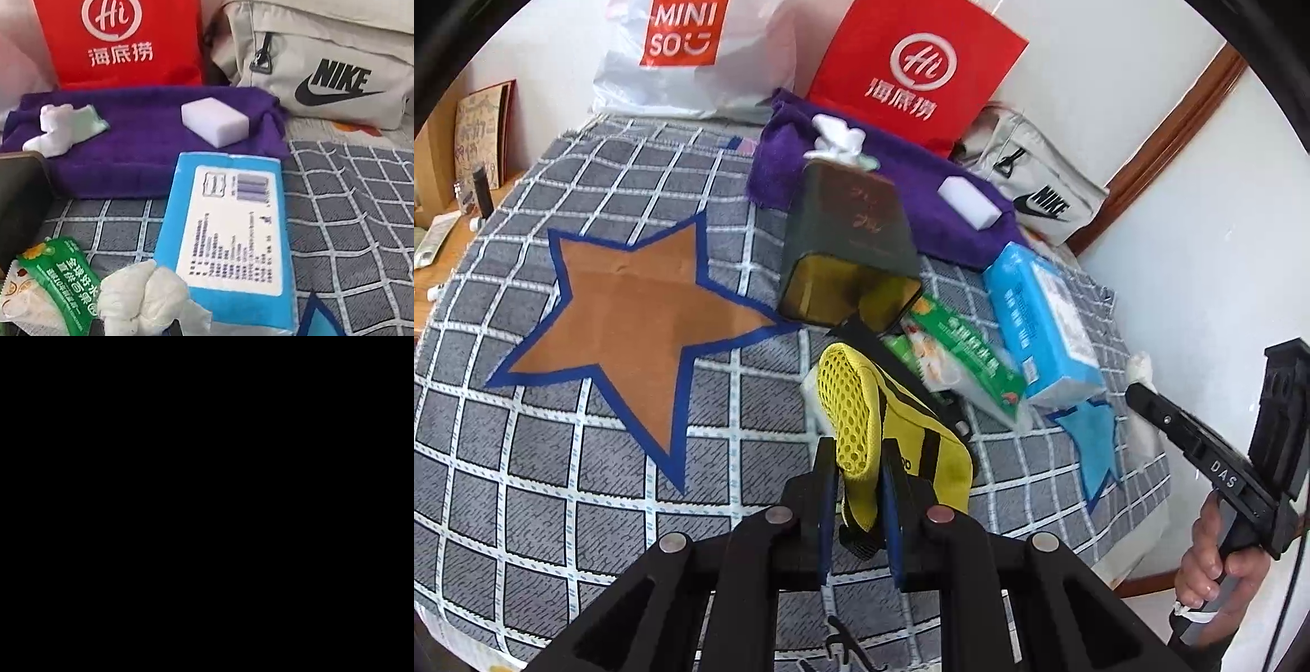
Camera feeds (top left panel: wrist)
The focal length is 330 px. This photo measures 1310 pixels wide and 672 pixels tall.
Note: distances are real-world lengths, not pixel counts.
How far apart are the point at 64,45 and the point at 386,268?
19.54 inches

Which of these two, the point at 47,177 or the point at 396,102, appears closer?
the point at 47,177

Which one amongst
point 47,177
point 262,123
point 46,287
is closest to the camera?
point 46,287

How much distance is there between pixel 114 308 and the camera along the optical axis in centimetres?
10.1

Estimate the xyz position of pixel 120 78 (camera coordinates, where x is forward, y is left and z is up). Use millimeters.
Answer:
(477, 125, 141)

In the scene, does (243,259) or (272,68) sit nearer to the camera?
(243,259)

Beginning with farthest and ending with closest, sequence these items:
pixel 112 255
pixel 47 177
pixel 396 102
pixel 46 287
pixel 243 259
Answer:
pixel 396 102 > pixel 47 177 > pixel 112 255 > pixel 46 287 > pixel 243 259

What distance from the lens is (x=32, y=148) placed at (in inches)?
14.32

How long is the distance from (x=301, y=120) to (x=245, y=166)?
0.246 meters

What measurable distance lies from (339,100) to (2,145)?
46.8 centimetres

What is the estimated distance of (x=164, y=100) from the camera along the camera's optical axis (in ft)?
1.550

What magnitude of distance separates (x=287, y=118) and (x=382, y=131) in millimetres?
163

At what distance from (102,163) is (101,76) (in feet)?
0.728

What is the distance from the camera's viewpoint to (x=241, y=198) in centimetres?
23.8

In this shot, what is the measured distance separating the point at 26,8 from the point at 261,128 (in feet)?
1.529

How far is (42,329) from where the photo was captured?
18.3 centimetres

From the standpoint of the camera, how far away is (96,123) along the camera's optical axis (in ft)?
1.446

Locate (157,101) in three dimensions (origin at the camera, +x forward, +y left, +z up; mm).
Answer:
(473, 69, 99)

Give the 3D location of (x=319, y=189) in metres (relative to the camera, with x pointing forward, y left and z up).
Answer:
(0.341, -0.122, -0.018)

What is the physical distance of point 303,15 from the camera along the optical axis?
1.379 ft

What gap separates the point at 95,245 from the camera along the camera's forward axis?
27.6cm

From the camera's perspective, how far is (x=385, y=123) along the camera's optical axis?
472 millimetres

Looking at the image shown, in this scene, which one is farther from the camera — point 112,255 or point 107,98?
point 107,98
